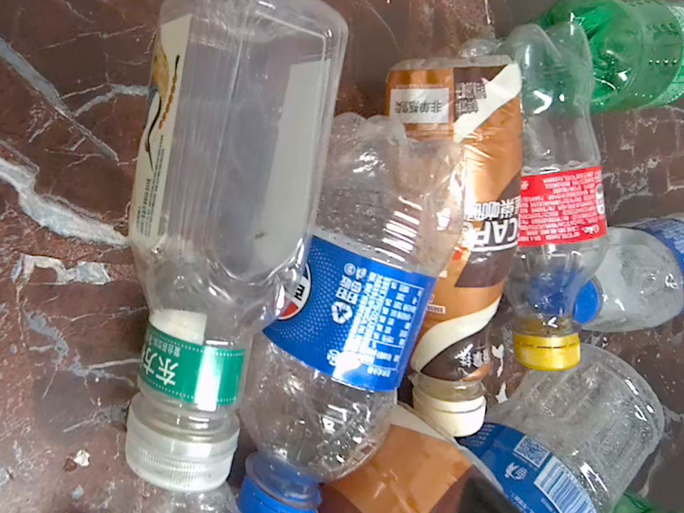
Query: Which is closer to where the photo was taken from, the point at (151, 157) or the point at (632, 259)?
Result: The point at (151, 157).
Query: Compare the depth of the point at (554, 283) and the point at (47, 334); which is closer to the camera?
Result: The point at (47, 334).
Query: How far does the camera sit from the point at (510, 276)? A rough figure will do.
Result: 0.32m.
